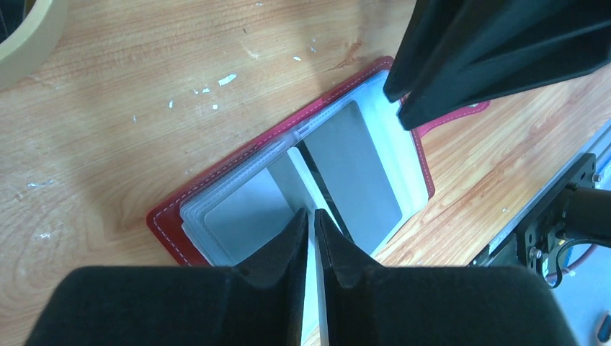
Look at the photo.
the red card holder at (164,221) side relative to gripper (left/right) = left
